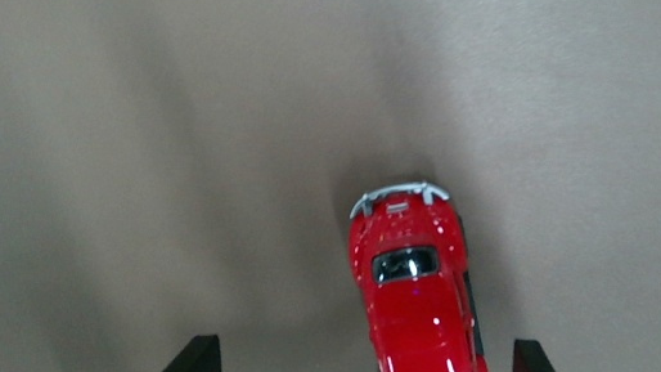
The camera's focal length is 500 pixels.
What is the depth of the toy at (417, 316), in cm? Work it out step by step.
Physical size: about 3.9 cm
Opposite edges: (369, 325), (474, 306)
Apparent size = sqrt((474 - 369)^2 + (325 - 306)^2) = 107 px
Distance from the camera = focal length * physical size / apparent size = 500 * 3.9 / 107 = 18.2 cm
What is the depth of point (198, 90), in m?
0.201
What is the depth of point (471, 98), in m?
0.199
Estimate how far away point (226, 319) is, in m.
0.219
